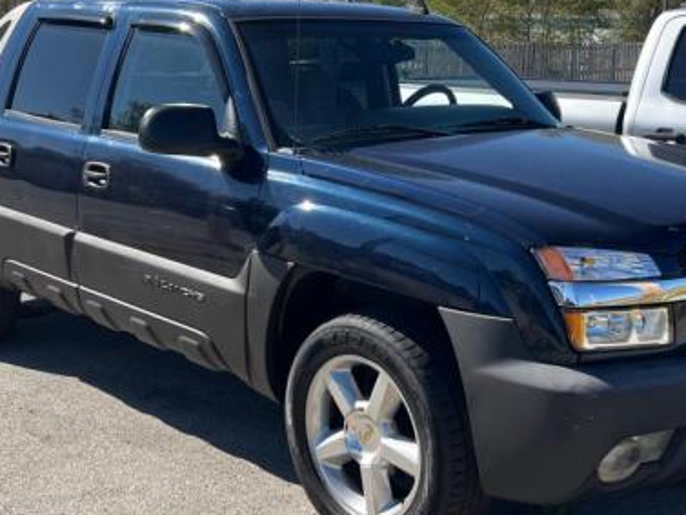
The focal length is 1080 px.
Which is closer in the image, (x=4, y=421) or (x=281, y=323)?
(x=281, y=323)

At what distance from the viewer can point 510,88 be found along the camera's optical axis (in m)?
4.85

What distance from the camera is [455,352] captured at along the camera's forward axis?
314cm

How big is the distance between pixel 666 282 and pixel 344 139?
138 cm

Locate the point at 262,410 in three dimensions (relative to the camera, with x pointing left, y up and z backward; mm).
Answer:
(362, -693, -4942)

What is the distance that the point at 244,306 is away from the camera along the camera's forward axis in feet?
12.5

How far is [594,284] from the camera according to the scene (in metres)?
3.01

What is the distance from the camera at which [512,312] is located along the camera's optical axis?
3.02 metres

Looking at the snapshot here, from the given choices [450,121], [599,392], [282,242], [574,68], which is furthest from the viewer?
[574,68]

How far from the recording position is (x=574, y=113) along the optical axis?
6.98 metres

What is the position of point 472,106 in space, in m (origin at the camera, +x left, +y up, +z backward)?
(-0.55, 0.64, -4.54)

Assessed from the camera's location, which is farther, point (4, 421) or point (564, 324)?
point (4, 421)

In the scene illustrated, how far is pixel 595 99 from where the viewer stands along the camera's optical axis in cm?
706

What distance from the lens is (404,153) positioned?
3.78 metres

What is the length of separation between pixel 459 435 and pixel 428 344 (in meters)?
0.29

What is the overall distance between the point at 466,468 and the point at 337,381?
1.87ft

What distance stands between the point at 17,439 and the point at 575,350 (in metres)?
2.61

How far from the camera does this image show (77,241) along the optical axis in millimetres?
4617

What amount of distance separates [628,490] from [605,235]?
0.76 m

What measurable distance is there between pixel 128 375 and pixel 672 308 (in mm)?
3104

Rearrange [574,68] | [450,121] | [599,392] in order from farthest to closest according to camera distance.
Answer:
[574,68] → [450,121] → [599,392]

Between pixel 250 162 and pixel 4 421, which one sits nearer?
pixel 250 162

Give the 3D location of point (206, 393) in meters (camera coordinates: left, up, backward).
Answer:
(0.64, -0.64, -5.14)
